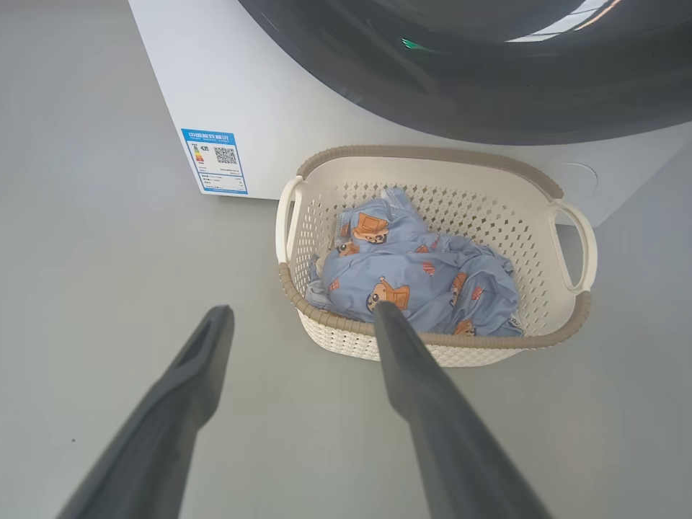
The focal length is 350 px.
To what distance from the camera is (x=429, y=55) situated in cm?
28.3

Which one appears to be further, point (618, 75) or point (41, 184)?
point (41, 184)

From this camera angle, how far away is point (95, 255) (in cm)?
45.4

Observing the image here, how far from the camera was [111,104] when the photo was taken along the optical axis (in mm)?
615

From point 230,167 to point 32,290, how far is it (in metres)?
0.306

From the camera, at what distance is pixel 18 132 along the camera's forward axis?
56.3cm

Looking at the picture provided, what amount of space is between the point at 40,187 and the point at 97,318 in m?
0.270

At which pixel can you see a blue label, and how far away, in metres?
(215,161), 0.438 metres

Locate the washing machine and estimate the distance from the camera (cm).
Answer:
(256, 86), 34.7 cm

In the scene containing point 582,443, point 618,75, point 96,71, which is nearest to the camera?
point 618,75

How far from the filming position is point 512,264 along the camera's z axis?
438mm

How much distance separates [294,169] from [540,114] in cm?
26.7

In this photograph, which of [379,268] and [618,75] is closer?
[618,75]

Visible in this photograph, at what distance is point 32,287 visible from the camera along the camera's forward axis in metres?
0.422

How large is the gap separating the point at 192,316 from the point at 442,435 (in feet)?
1.350

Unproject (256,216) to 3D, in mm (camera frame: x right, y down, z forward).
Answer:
(-132, -62, 508)

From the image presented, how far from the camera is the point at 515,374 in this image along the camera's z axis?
1.393 ft

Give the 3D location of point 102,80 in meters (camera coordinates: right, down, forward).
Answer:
(-0.491, -0.362, 0.654)

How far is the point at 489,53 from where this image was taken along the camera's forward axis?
279 mm
